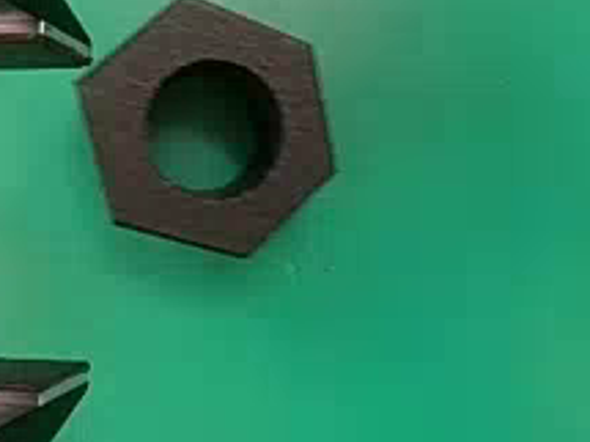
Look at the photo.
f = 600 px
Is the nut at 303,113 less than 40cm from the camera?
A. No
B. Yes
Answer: B
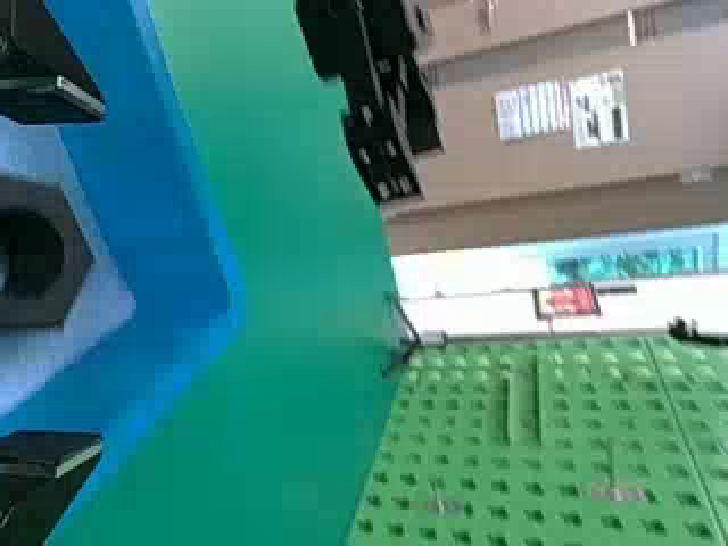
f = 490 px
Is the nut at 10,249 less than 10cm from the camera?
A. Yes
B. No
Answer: B
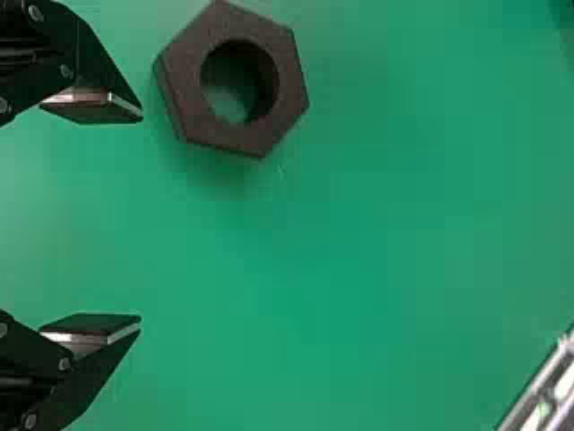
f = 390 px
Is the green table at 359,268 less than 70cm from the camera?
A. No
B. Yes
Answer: B
